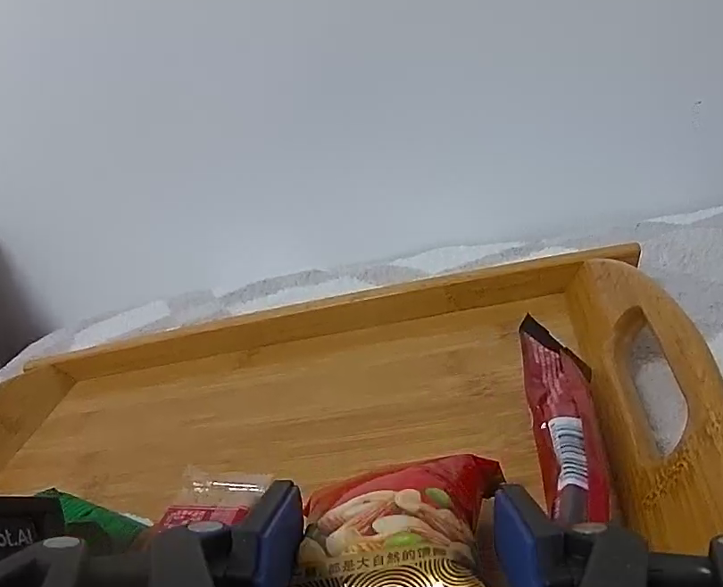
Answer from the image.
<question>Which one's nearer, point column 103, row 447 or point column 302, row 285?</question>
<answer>Point column 103, row 447 is the nearer one.</answer>
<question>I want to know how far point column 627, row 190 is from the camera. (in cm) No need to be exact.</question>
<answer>Approximately 50 centimeters.</answer>
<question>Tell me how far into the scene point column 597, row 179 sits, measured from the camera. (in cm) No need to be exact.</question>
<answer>Depth: 50 centimeters.</answer>
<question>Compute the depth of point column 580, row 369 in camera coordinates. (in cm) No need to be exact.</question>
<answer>23 centimeters from the camera.</answer>
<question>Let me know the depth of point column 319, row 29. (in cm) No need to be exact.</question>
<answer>49 centimeters, roughly.</answer>
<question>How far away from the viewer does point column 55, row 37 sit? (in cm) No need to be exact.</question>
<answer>Its depth is about 53 centimeters.</answer>
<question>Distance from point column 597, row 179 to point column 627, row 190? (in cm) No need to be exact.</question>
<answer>Best guess: 3 centimeters.</answer>
